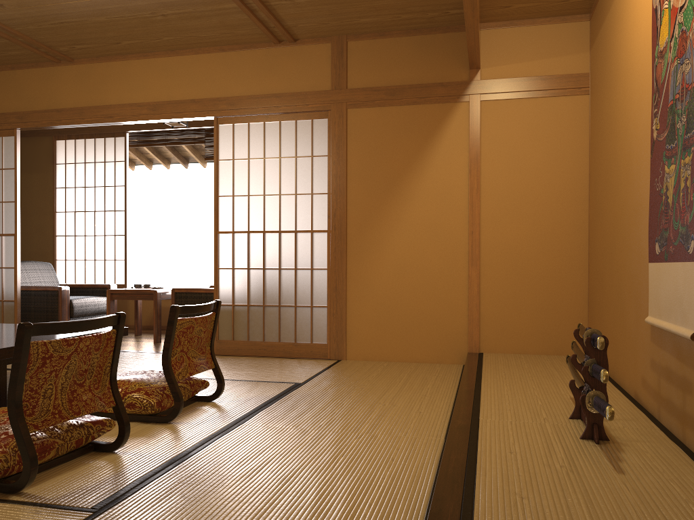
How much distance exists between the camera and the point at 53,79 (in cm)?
522

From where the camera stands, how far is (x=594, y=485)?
1.74m

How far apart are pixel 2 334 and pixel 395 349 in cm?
260

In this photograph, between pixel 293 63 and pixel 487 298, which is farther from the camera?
pixel 293 63

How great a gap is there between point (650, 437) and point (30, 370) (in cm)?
218

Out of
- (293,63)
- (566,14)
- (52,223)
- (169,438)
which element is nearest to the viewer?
(169,438)

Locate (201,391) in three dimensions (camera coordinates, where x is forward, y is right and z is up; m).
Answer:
(3.48, -0.84, -0.69)

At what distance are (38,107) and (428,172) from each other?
346cm

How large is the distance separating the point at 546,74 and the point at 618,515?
3.50 m

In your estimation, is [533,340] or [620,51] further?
[533,340]

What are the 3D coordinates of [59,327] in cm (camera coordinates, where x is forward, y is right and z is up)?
(200, -96, -18)

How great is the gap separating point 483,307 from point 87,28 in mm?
3606

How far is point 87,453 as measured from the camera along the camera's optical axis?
2323 mm

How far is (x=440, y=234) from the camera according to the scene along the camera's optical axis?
14.7 ft

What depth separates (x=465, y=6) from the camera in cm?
333

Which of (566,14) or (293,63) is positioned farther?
(293,63)

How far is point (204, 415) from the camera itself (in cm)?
291

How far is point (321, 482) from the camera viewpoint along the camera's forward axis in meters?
2.01

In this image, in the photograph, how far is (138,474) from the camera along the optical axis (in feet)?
6.82

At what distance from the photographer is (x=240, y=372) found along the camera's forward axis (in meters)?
4.11

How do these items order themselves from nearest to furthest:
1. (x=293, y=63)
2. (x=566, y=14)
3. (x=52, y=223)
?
(x=566, y=14) → (x=293, y=63) → (x=52, y=223)

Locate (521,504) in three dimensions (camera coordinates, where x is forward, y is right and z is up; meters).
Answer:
(1.60, 0.47, -0.62)

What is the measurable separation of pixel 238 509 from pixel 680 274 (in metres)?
1.70
